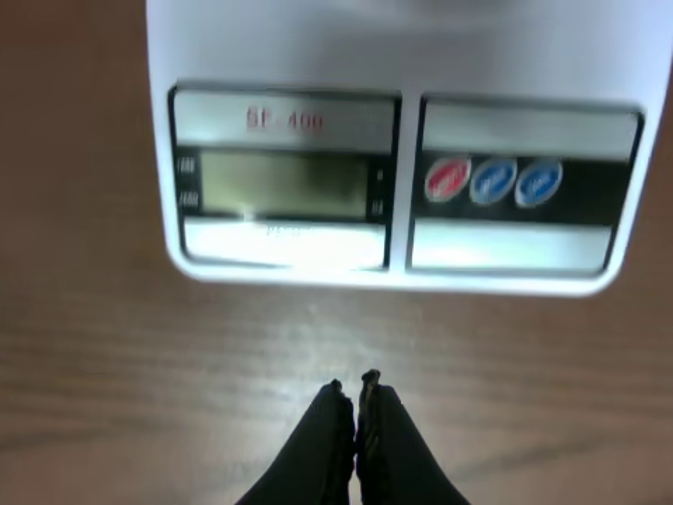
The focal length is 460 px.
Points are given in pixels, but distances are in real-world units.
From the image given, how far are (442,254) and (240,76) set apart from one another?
8.2 centimetres

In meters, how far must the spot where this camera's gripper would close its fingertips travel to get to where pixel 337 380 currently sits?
0.082

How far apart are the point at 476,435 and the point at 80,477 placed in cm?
16.1

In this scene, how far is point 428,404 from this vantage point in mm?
177

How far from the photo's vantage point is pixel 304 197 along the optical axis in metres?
0.144

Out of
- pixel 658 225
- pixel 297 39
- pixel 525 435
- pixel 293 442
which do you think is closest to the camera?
pixel 293 442

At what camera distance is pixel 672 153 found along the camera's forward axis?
0.500 ft

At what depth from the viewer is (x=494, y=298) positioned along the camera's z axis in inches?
6.53

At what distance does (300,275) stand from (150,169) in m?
0.064

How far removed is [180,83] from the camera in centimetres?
13.3

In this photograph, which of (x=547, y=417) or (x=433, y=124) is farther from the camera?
(x=547, y=417)

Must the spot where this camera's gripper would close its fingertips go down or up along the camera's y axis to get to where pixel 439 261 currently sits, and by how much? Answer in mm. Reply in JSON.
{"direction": "up", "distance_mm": 31}

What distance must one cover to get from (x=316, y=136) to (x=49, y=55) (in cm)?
9.4

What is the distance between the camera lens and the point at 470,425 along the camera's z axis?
7.02 inches

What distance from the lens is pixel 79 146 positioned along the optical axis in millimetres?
159

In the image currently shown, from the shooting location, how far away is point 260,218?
146mm

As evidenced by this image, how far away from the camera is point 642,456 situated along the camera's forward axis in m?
0.179

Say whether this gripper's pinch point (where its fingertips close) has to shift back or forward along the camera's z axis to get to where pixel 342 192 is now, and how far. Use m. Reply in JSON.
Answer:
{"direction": "forward", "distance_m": 0.048}

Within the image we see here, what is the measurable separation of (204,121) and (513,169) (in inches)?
3.73

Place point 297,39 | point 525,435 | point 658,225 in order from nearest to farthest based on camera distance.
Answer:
point 297,39
point 658,225
point 525,435

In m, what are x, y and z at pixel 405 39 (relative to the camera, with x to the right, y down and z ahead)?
(0.020, -0.060, 0.127)

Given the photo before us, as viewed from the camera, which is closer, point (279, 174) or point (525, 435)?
point (279, 174)

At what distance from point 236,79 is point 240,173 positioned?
0.089 feet

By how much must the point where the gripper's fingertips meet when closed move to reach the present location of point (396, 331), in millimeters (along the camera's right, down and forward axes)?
(19, -4, 75)

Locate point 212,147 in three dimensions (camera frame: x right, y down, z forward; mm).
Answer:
(-37, -31, 139)

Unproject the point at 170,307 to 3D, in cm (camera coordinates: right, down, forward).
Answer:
(-6.1, 2.0, 17.1)

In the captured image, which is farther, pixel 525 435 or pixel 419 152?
pixel 525 435
